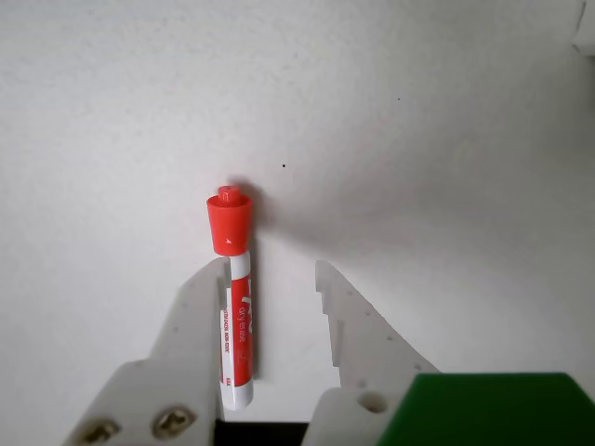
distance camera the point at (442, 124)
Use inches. 5.7 inches
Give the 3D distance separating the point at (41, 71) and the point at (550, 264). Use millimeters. 262 millimeters
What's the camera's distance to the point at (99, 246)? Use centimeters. 15.6 centimeters
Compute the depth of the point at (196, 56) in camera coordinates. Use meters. 0.125 meters
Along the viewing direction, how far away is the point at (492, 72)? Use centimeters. 13.8 centimeters
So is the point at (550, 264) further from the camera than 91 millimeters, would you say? Yes
